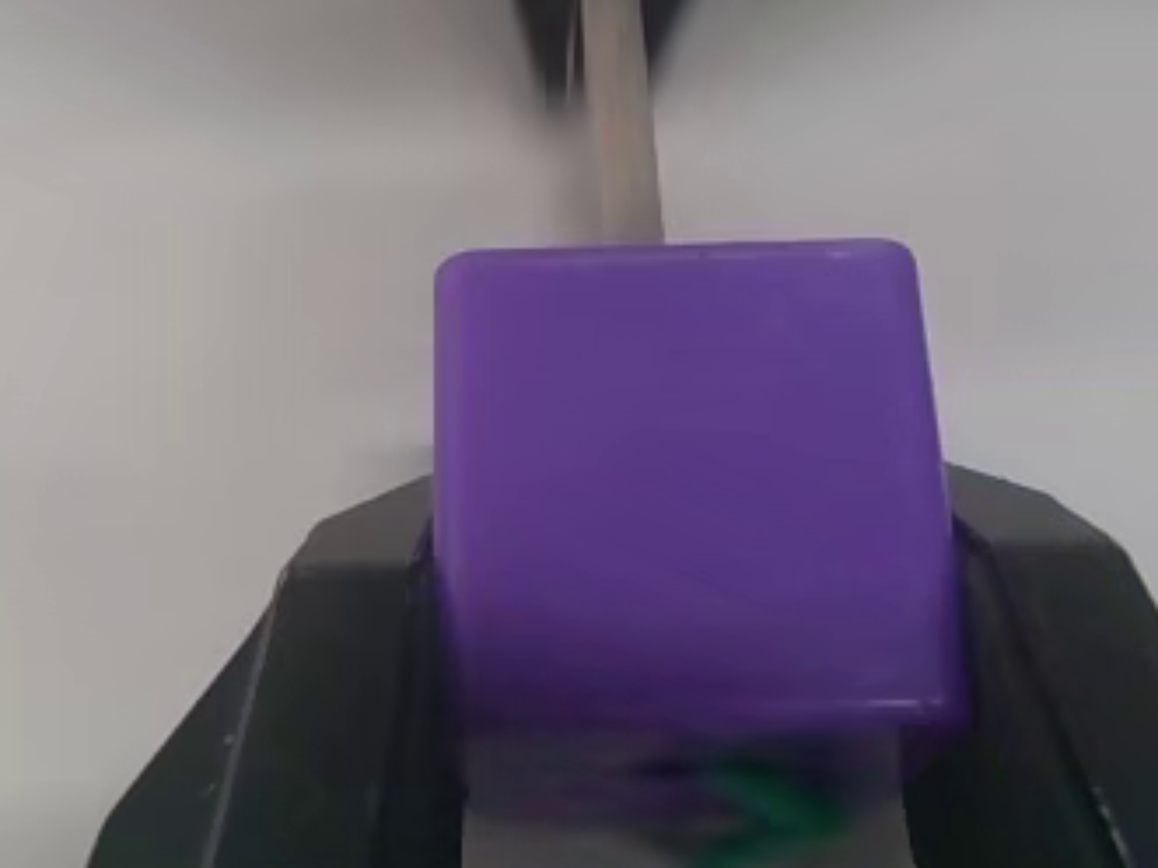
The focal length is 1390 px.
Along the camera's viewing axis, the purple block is 0.076 m out.
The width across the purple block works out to 0.028 m.
